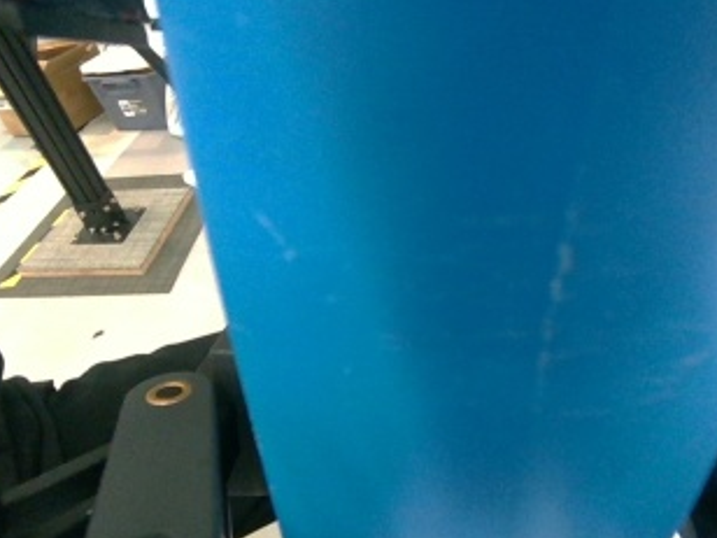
1. So how far away from us is the surface at (348, 529) in this picture? (Unit: centimeters) No need to be exact.
About 6 centimeters
2. which one closer to camera, the surface at (87, 476) or the surface at (213, 308)?
The surface at (87, 476)
3. Is the surface at (124, 105) nearer than 200 centimeters to the camera or not? (Y/N)
N
